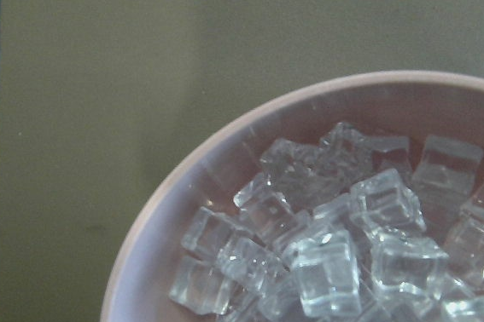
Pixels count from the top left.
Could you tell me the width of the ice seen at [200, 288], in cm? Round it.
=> About 3cm.
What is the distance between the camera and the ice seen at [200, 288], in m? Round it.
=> The depth is 0.18m.
